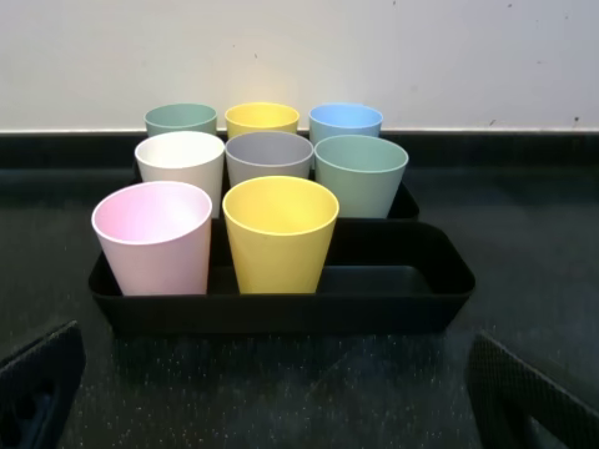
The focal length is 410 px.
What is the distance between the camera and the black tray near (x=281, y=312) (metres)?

That's 0.264 metres.

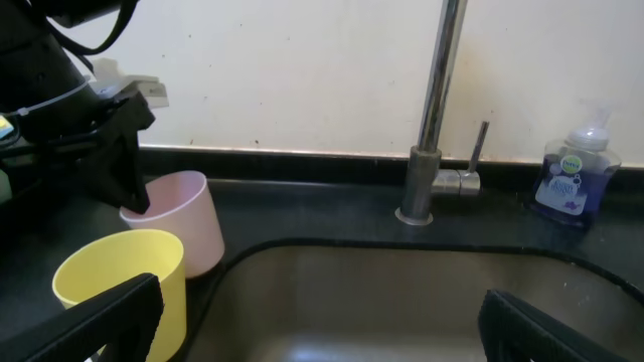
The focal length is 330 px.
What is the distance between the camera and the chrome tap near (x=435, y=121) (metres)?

That's 0.364 metres.

